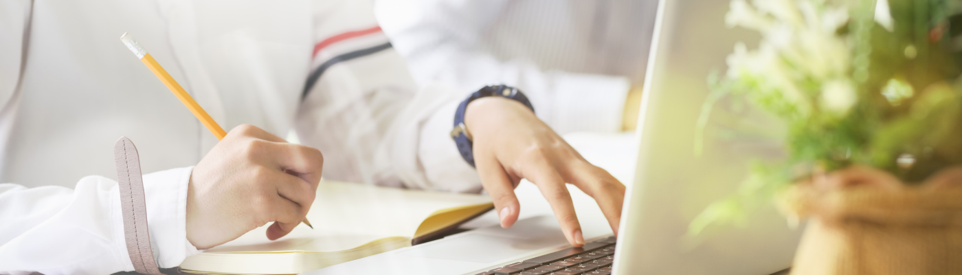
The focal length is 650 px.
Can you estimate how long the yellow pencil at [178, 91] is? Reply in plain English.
Best guess, 165 mm.
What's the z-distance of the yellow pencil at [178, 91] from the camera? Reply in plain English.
401 mm.
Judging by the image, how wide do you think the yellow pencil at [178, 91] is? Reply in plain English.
Roughly 6 mm.
